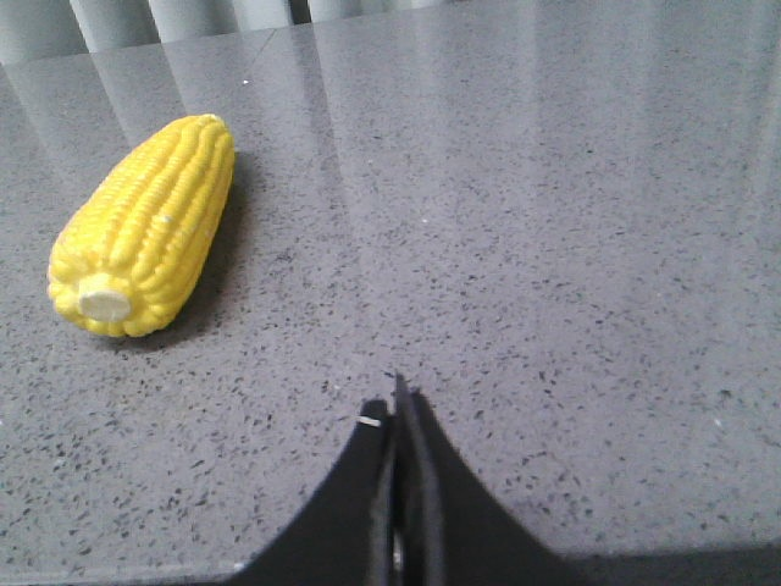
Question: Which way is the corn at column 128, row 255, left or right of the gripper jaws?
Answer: Going by the photo, left.

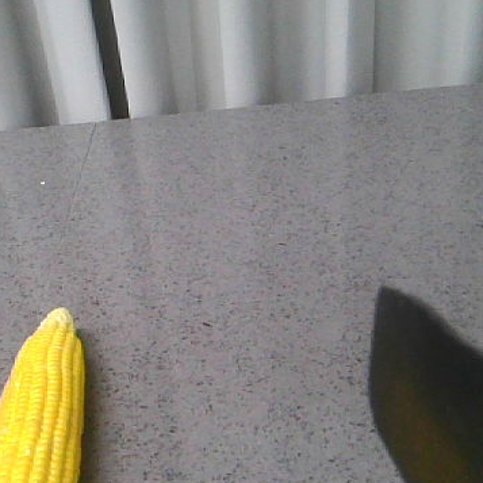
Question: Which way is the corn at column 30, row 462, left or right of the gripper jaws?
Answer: Going by the photo, left.

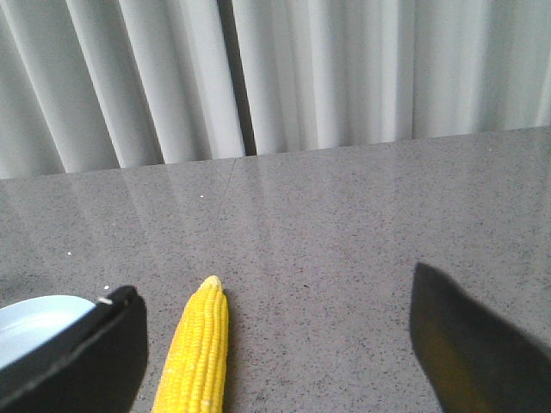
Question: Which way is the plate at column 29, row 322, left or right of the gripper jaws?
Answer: Going by the photo, left.

